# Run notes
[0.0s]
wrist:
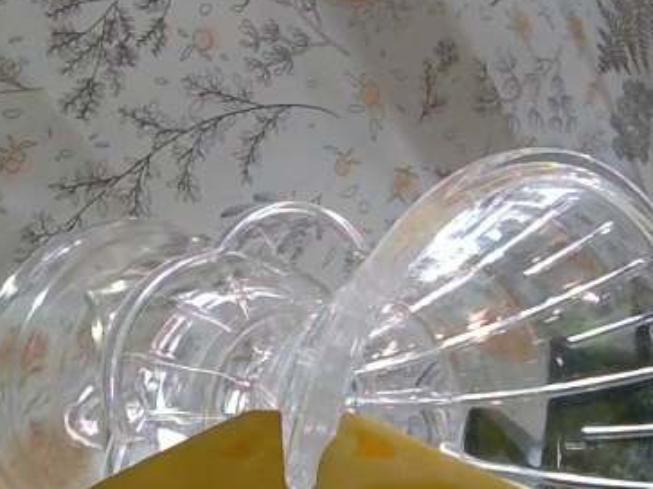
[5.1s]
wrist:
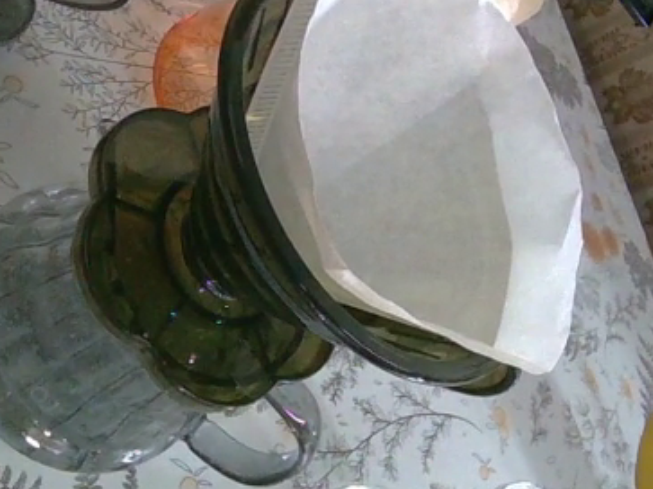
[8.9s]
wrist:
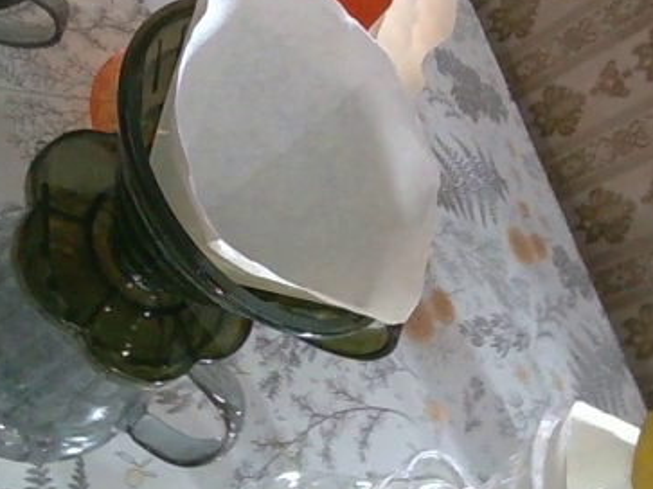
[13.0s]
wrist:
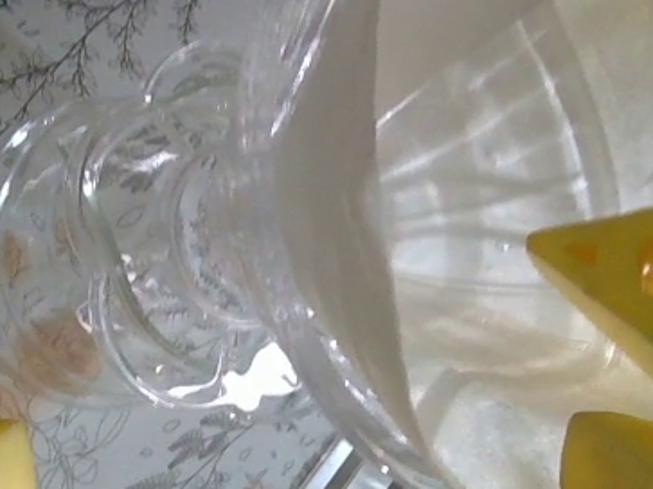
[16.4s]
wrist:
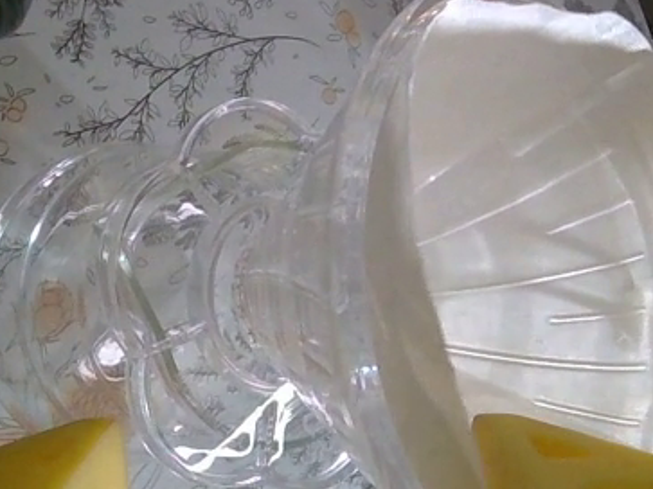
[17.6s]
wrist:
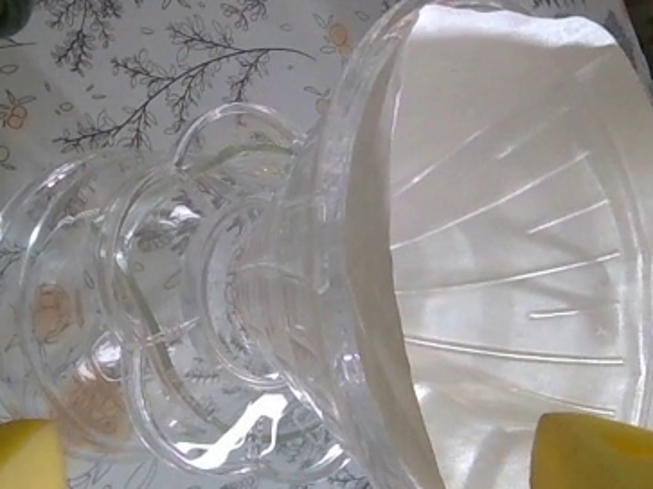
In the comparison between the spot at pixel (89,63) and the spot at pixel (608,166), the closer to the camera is the spot at pixel (608,166).
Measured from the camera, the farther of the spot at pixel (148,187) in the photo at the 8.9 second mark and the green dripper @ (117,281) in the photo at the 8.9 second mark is the green dripper @ (117,281) in the photo at the 8.9 second mark.
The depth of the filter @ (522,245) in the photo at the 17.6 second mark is 6.8 inches.
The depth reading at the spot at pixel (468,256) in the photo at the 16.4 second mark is 6.3 inches.
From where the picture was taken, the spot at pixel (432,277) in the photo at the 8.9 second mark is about 22.0 inches away.
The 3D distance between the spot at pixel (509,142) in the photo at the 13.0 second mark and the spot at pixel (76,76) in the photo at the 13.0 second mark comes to 6.7 inches.
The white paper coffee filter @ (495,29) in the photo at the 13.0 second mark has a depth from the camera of 5.7 inches.
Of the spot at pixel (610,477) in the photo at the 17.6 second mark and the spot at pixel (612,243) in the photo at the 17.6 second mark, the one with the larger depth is the spot at pixel (612,243) in the photo at the 17.6 second mark.
